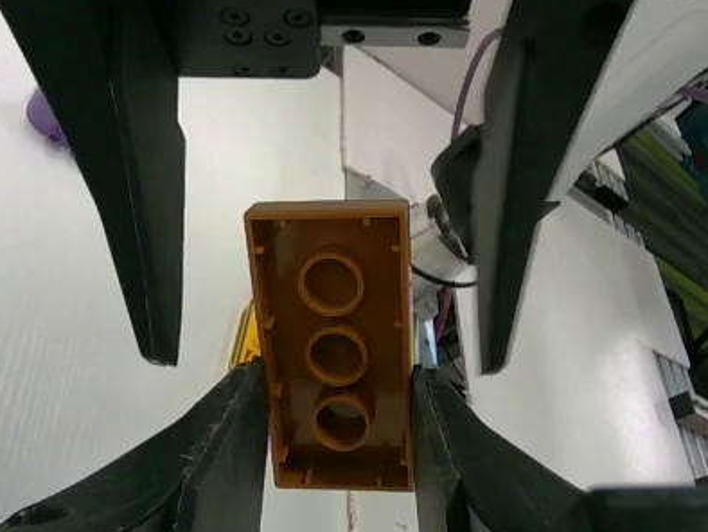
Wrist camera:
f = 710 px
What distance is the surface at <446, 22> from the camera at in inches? 7.1 in.
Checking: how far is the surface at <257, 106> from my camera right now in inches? I'd estimate 24.4 in.
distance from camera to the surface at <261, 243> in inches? 5.5 in or so.
